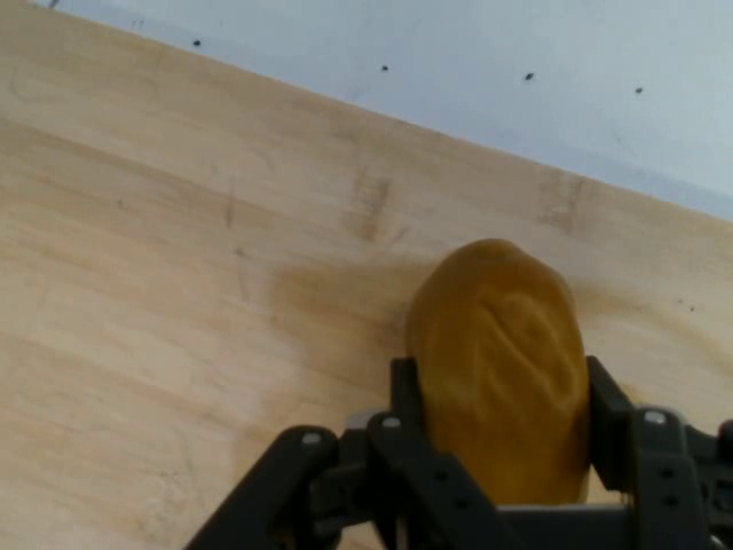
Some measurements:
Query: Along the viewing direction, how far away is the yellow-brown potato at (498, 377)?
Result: 15.8 centimetres
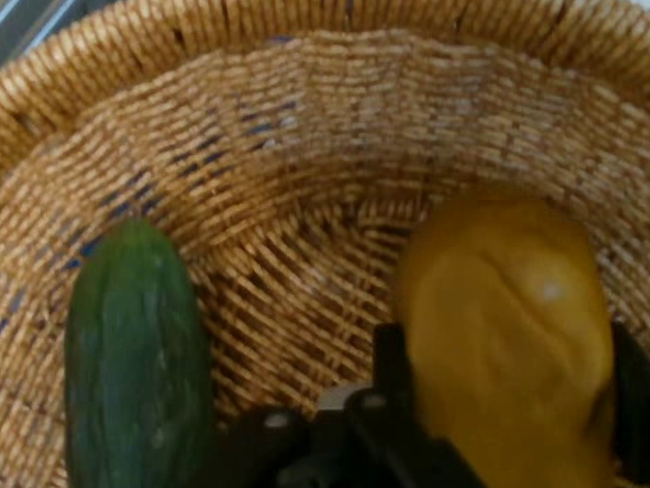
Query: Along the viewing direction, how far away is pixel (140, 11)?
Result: 19.4 centimetres
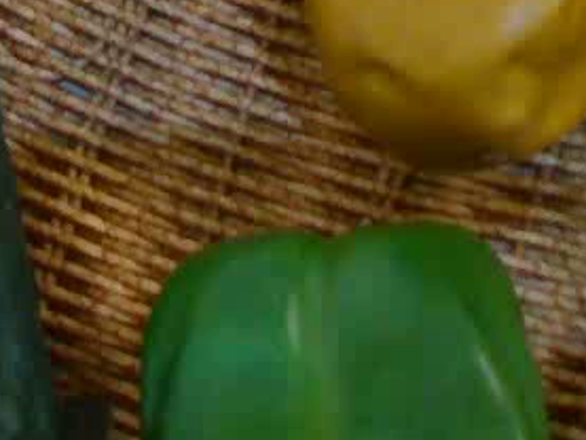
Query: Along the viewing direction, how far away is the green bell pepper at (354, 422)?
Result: 19.5 centimetres
